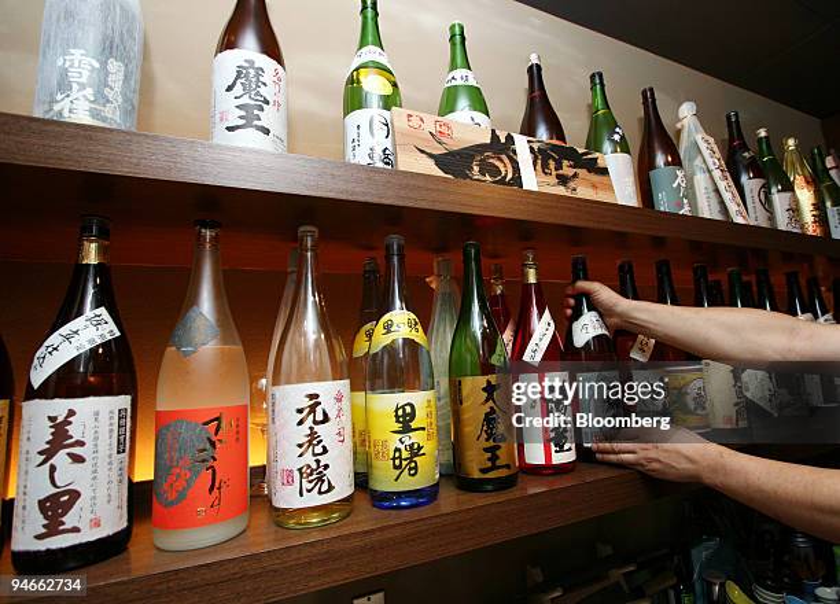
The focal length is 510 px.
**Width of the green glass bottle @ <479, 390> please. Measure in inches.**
3.5 inches

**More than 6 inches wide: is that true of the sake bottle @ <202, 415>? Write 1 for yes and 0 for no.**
0

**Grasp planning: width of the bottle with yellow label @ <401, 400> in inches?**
3.8 inches

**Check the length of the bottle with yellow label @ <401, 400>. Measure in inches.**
14.9 inches

